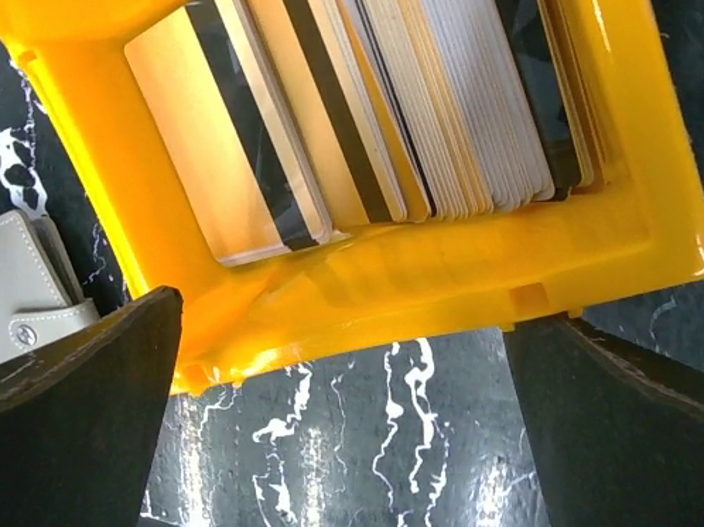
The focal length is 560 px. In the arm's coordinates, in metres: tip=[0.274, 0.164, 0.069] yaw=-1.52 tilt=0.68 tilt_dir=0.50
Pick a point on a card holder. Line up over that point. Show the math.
Card holder: pixel (6, 277)
Where the gripper would land: (342, 302)
Error right in the picture ≈ -0.174 m
Error up in the picture ≈ -0.025 m (as if seen from straight overhead; perspective puts the point's pixel above the landing spot)
Picture right, in the arm's axes = (cos(yaw), sin(yaw)) = (cos(-1.52), sin(-1.52)) = (0.051, -0.999)
Picture up, in the arm's axes = (-sin(yaw), cos(yaw)) = (0.999, 0.051)
Move = error right · picture right + error up · picture up = -0.174 · (0.051, -0.999) + (-0.025) · (0.999, 0.051) = (-0.034, 0.173) m
Goal = tip + move = (0.274, 0.164) + (-0.034, 0.173) = (0.240, 0.337) m
Distance to move = √((-0.034)² + 0.173²) = 0.176 m
Lined up to begin with (within 0.02 m)? 0.176 ≥ 0.02, so no
